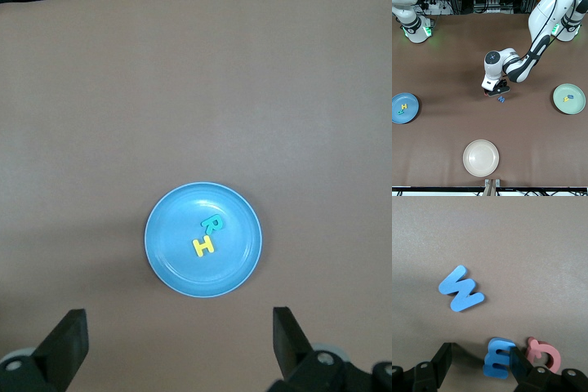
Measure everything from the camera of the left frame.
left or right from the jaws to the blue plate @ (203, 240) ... right
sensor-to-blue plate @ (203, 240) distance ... 548 mm
